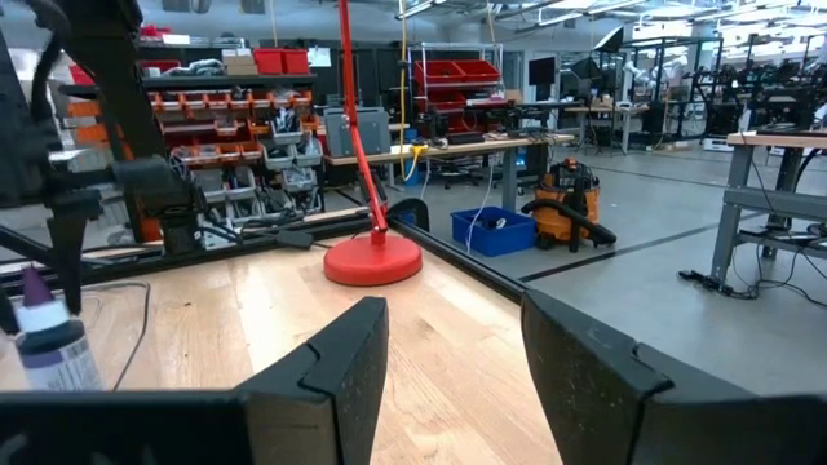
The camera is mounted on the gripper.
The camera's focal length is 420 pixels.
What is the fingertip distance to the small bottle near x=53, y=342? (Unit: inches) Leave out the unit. 11.4
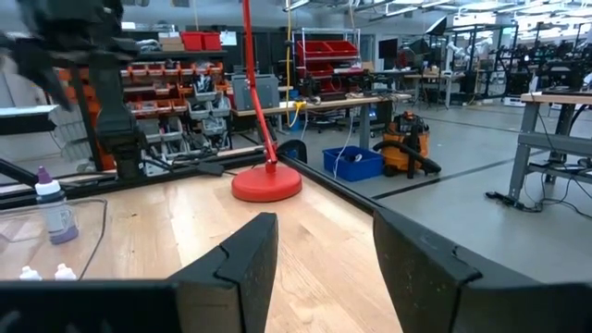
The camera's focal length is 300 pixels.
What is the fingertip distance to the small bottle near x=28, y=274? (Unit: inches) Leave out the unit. 15.0
